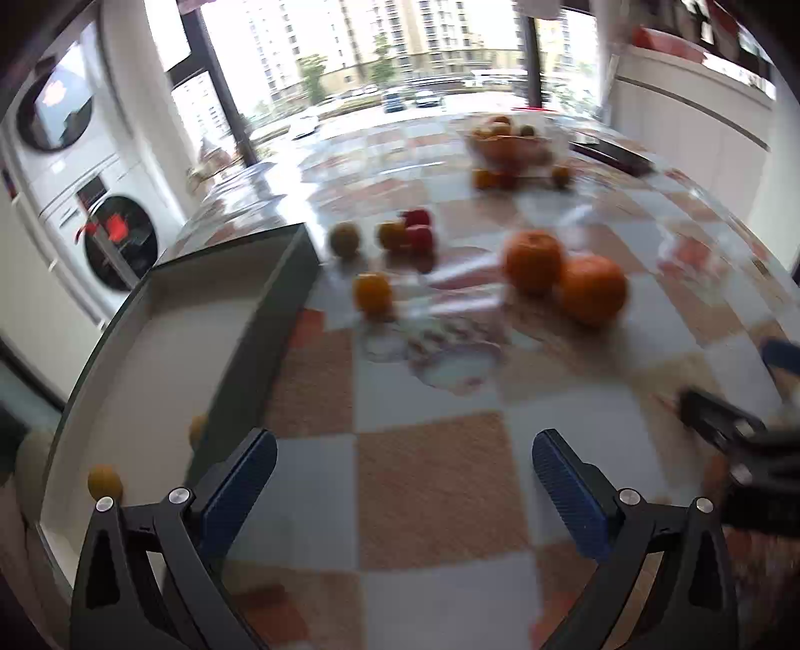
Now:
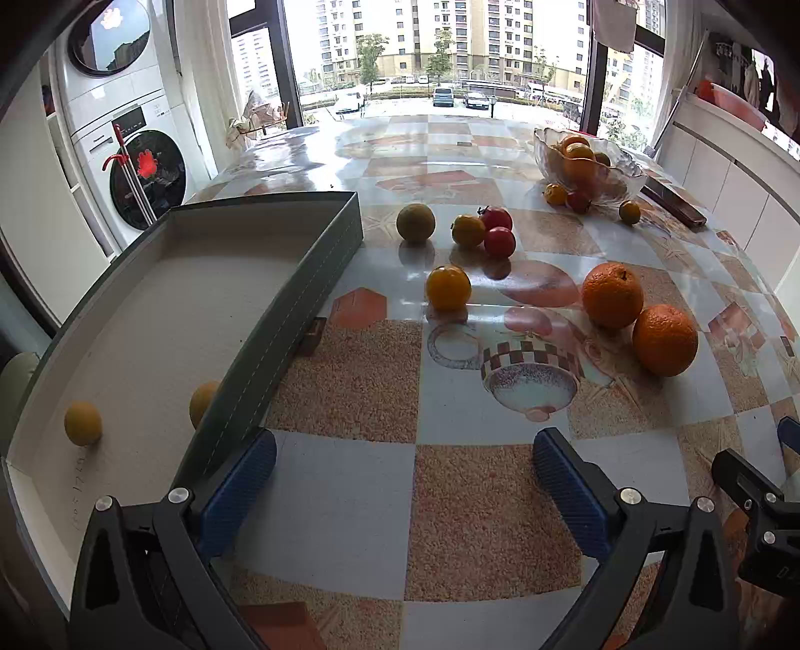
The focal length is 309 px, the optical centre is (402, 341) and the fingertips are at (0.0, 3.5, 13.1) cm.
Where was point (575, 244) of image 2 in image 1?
[504, 221]
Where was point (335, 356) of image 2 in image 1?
[286, 371]
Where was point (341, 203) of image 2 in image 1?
[290, 236]
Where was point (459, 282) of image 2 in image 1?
[378, 285]
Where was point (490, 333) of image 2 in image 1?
[415, 324]
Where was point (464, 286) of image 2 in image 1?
[383, 287]
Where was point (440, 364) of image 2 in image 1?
[371, 361]
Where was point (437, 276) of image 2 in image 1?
[357, 284]
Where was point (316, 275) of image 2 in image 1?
[279, 305]
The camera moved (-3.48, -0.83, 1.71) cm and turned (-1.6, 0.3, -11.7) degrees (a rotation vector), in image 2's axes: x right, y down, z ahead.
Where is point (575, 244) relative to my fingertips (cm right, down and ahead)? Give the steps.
Same point in image 1: (504, 221)
Lens distortion: too large to triangulate
Estimated depth: about 19.3 cm
Right of the camera: about 12.7 cm
Down from the camera: about -7.2 cm
Offset = (right, down, depth) - fingertips = (12.7, -7.2, 19.3) - (0.0, 3.5, 13.1) = (12.7, -10.7, 6.2) cm
Between the fingers? no
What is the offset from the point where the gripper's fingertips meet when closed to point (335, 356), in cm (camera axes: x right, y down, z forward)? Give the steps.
Same point in image 1: (286, 371)
Lens distortion: too large to triangulate
Estimated depth: about 14.3 cm
Right of the camera = (x - centre x) * depth / focal length = (335 - 402) * 14.3 / 309 = -3.1 cm
Down from the camera = (y - centre y) * depth / focal length = (356 - 341) * 14.3 / 309 = 0.7 cm
Offset = (right, down, depth) - fingertips = (-3.1, 0.7, 14.3) - (0.0, 3.5, 13.1) = (-3.1, -2.8, 1.2) cm
Between the fingers? no
